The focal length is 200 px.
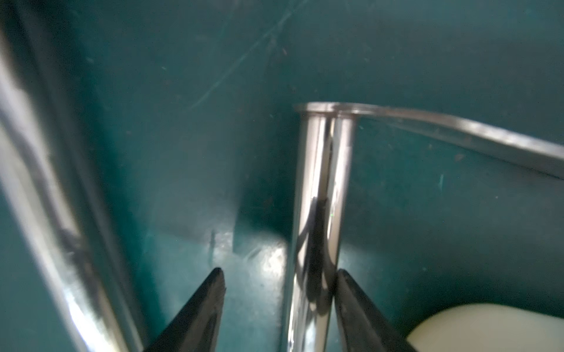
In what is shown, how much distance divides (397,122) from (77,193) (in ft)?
0.485

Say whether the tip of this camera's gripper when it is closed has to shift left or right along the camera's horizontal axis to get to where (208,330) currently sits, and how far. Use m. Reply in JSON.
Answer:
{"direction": "left", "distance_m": 0.030}

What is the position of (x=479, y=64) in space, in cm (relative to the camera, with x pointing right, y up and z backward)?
(8.6, 4.3, -8.4)

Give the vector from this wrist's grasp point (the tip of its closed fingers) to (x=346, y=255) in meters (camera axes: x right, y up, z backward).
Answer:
(0.035, 0.009, -0.009)

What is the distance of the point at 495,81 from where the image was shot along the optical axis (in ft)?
0.280

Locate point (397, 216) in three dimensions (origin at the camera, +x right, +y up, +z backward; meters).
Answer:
(0.059, -0.021, -0.099)

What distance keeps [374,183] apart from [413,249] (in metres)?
0.040

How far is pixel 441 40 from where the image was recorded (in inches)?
3.28

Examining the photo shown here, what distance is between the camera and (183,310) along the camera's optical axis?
73 mm

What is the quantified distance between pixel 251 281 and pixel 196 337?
0.041 meters

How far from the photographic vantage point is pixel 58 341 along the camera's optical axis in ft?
0.404

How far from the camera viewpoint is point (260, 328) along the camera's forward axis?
11.5 centimetres

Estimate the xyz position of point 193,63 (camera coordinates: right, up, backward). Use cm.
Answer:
(-3.9, 4.6, -8.9)

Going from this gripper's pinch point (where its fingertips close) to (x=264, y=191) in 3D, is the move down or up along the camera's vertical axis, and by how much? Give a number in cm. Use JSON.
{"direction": "up", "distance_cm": 4.1}

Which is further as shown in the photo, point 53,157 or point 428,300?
point 428,300

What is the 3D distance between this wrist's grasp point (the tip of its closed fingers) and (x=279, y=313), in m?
0.031

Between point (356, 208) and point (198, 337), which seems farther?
point (356, 208)

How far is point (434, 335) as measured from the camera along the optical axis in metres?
0.099

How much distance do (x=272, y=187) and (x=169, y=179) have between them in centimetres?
5.2

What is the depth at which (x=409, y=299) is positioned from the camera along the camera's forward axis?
0.354 feet

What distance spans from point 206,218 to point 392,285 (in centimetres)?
10.5

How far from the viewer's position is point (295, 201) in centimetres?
9.7

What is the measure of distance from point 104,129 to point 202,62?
0.058 meters

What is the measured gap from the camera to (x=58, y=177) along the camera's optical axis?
0.084 m
